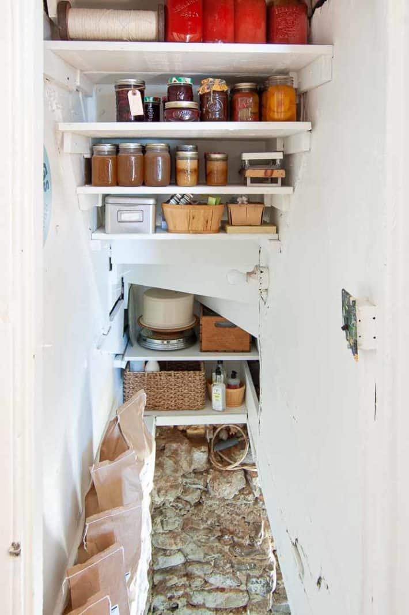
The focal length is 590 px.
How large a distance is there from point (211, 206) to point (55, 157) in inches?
19.4

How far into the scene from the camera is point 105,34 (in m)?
1.40

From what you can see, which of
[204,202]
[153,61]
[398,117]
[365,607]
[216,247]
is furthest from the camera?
[216,247]

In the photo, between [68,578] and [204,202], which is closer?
[68,578]

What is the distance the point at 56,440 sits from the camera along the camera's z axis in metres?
1.41

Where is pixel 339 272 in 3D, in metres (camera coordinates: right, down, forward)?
(0.28, -0.07, 1.22)

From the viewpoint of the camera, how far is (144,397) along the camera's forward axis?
1907 mm

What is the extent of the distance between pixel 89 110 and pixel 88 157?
232 millimetres

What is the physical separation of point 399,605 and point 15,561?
0.52 meters

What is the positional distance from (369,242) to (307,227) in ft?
1.68

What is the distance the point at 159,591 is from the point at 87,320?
1.14 meters

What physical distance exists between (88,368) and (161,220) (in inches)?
24.0

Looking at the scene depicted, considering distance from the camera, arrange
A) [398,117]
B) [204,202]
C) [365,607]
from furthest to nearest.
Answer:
1. [204,202]
2. [365,607]
3. [398,117]

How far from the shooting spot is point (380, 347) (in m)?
0.84

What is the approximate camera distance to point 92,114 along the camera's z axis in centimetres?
187

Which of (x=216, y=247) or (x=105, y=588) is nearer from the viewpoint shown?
(x=105, y=588)

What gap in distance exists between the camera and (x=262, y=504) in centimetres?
244

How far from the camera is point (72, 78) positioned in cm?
154

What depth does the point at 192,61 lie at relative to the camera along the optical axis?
1.47 metres

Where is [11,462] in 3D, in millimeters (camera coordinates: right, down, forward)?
(-246, 197, 744)

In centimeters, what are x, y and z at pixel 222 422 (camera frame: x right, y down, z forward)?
(8, 49, 250)

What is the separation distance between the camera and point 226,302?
8.10ft
